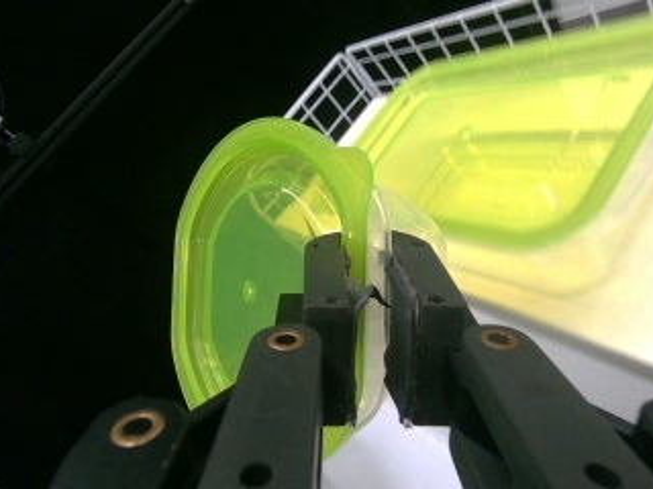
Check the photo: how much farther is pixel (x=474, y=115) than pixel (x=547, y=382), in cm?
I'd say 16.2 centimeters.
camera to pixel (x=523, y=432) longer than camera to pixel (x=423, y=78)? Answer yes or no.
no
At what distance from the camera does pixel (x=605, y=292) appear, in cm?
Pixel (x=605, y=292) sits about 16.2 centimeters away.
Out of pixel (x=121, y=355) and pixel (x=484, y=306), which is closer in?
Pretty sure it's pixel (x=484, y=306).
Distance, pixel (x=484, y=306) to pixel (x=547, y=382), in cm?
Roughly 13.9 centimeters in a straight line.
